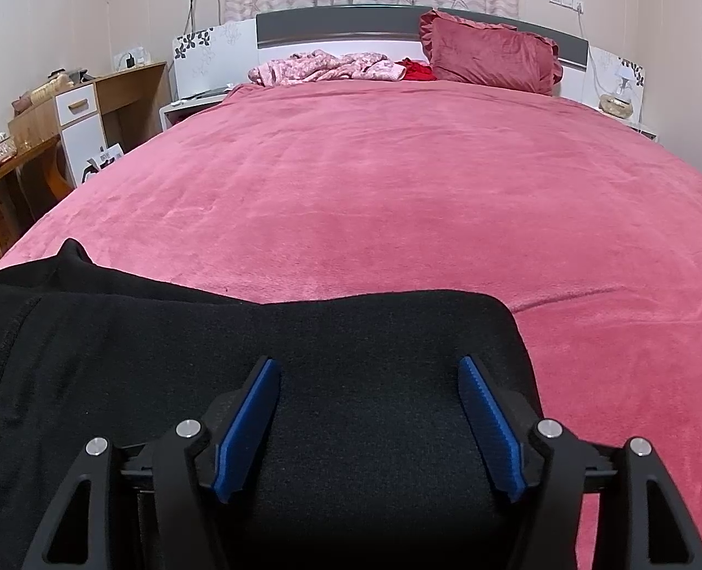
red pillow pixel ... (492, 51)
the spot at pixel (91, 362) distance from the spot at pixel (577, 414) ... 23 cm
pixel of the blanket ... (421, 185)
